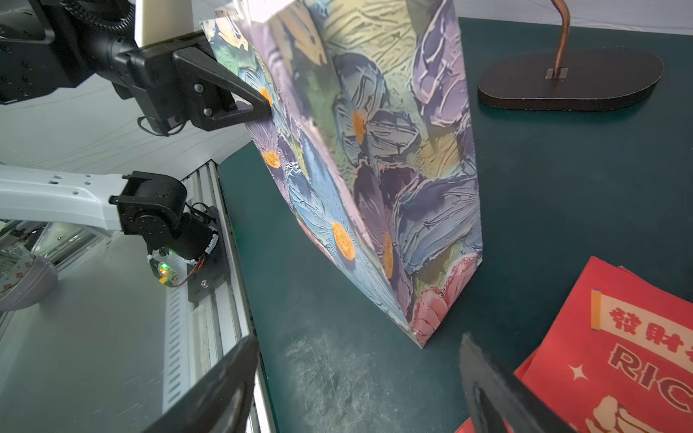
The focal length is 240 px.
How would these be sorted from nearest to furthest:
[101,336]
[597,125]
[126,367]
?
[597,125], [126,367], [101,336]

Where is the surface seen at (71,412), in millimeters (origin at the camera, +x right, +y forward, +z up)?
(-396, 341, -262)

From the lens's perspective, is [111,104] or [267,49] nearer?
[267,49]

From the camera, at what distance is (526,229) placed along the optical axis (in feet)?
0.907

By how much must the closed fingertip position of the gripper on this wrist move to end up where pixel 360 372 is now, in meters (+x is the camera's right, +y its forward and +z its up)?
(0.005, 0.156, -0.105)

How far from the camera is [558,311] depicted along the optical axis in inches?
8.82

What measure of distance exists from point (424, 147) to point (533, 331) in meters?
0.196

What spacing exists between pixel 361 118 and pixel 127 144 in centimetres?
70.0

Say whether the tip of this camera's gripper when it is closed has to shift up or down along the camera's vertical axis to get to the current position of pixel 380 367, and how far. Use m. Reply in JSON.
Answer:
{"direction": "down", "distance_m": 0.098}

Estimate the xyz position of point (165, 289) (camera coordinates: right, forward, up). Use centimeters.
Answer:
(-33.0, 42.1, -12.6)

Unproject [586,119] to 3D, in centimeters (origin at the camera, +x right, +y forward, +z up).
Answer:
(31.9, 33.5, 11.7)

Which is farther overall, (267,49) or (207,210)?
(207,210)

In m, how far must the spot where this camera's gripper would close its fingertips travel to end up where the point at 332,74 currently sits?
0.110

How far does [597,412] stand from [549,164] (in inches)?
9.89

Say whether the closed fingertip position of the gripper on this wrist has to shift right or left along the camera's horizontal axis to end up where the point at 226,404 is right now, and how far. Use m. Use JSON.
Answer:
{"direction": "left", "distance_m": 0.040}

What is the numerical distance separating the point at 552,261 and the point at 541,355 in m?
0.099

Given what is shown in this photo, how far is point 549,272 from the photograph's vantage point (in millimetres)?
244

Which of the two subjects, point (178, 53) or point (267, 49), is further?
point (178, 53)

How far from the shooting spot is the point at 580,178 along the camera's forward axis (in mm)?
290

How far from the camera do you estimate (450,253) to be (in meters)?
0.216

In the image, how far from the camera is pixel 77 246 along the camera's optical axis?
0.611m

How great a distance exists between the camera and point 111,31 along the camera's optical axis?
0.716ft

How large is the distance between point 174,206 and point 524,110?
0.550 m

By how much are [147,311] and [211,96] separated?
0.378 m

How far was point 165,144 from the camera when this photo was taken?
60.3 cm

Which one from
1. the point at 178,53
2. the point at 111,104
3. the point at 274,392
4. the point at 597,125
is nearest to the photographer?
the point at 178,53

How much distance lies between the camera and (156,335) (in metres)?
0.369
